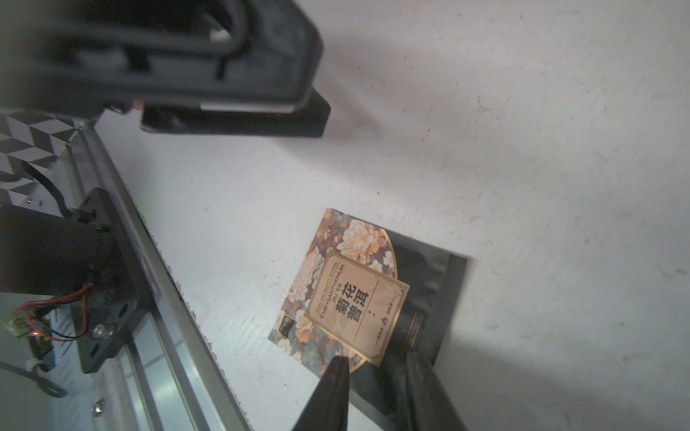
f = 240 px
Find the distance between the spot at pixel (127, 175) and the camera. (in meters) 0.260 m.
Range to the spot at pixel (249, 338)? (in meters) 0.147 m.
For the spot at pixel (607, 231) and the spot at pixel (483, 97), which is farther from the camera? The spot at pixel (483, 97).
